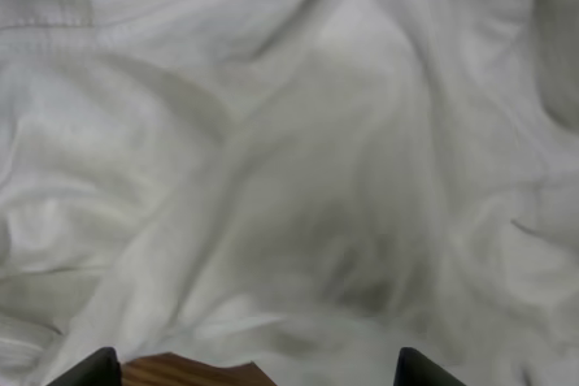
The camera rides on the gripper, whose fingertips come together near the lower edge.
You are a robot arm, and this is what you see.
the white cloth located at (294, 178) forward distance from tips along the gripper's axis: 75 mm.
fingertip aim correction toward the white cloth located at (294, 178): Right: 13 mm / up: 17 mm.
